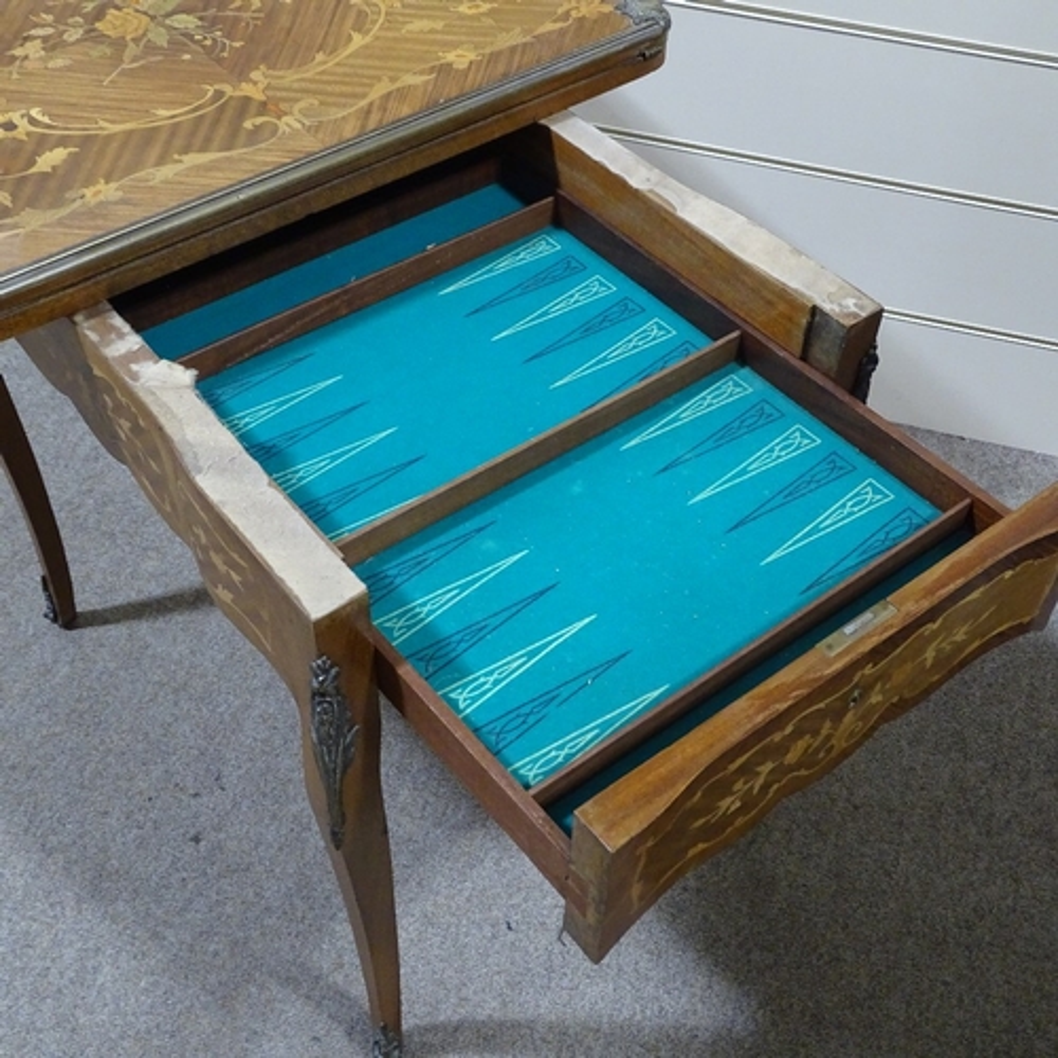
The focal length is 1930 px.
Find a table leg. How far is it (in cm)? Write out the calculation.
Location: (356, 824)
Endpoints: (348, 642), (390, 1056)
Span in pixels = sqrt((390 - 348)^2 + (1056 - 642)^2) = 416 px
Real span: about 35.9 cm
Distance = focal length * real span / span in pixels = 1930 * 35.9 / 416 = 166.6 cm
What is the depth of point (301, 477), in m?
1.750
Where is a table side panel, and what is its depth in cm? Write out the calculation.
Location: (202, 487)
Endpoints: (66, 322), (316, 623)
Span in pixels = sqrt((316 - 66)^2 + (623 - 322)^2) = 391 px
Real span: about 32.4 cm
Distance = focal length * real span / span in pixels = 1930 * 32.4 / 391 = 159.9 cm
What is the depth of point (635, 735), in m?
1.553
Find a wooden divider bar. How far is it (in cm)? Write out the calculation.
Location: (750, 654)
Endpoints: (534, 798), (970, 506)
Span in pixels = sqrt((970 - 534)^2 + (798 - 506)^2) = 525 px
Real span: about 43.2 cm
Distance = focal length * real span / span in pixels = 1930 * 43.2 / 525 = 158.8 cm
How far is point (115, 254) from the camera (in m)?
1.670
